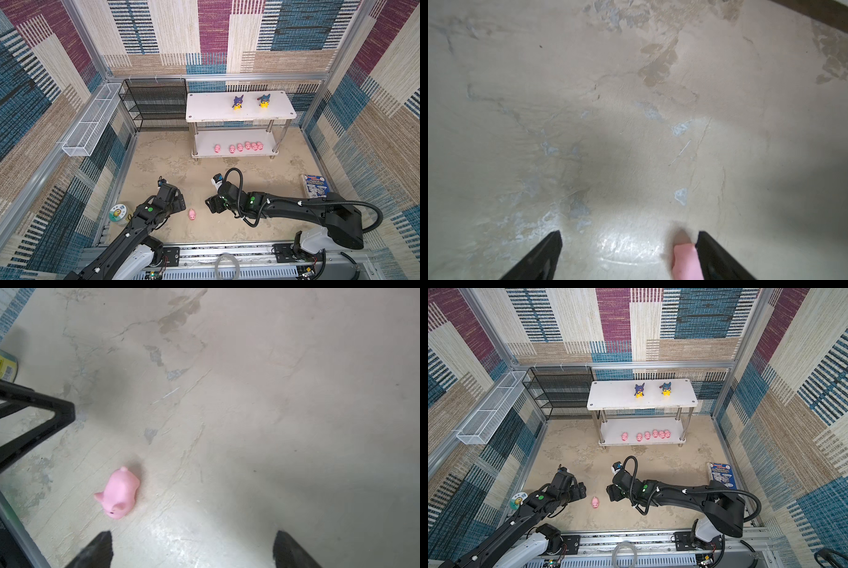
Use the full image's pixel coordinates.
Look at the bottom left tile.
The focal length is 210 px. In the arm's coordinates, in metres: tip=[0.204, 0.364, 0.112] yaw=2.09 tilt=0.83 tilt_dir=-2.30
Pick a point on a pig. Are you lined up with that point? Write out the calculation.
Pig: pixel (119, 493)
Where the gripper would land, going straight down: (228, 524)
Offset right in the picture ≈ -0.099 m
Offset up in the picture ≈ 0.026 m
Picture right, in the arm's axes = (cos(yaw), sin(yaw)) = (cos(2.09), sin(2.09)) = (-0.496, 0.868)
Picture up, in the arm's axes = (-sin(yaw), cos(yaw)) = (-0.868, -0.496)
Move = offset right × picture right + offset up × picture up = -0.099 × (-0.496, 0.868) + 0.026 × (-0.868, -0.496) = (0.027, -0.099) m
Target = tip + move = (0.204, 0.364) + (0.027, -0.099) = (0.231, 0.265) m
Length of the move = √(0.027² + (-0.099)²) = 0.103 m
Lined up (within 0.02 m)? 0.103 ≥ 0.02, so no
